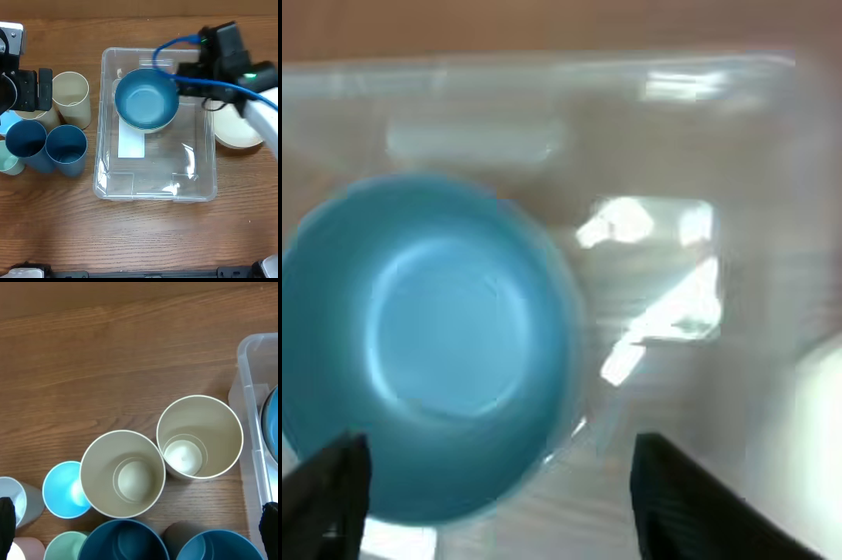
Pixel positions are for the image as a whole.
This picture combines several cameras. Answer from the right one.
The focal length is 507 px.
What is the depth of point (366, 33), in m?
0.378
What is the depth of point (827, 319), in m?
0.262
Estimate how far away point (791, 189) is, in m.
0.277
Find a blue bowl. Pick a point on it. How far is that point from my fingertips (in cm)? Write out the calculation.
Where the fingertips would meet: pixel (490, 463), depth ≈ 9.5 cm
Blue bowl: pixel (419, 342), depth ≈ 29.5 cm
Forward = object depth - fingertip depth = 29.5 - 9.5 = 20.0 cm
Right of the fingertips ≈ -4.2 cm
Down from the fingertips ≈ 0.3 cm
Total distance = sqrt(forward^2 + right^2 + down^2) = sqrt(20.0^2 + (-4.2)^2 + 0.3^2) = 20.4 cm
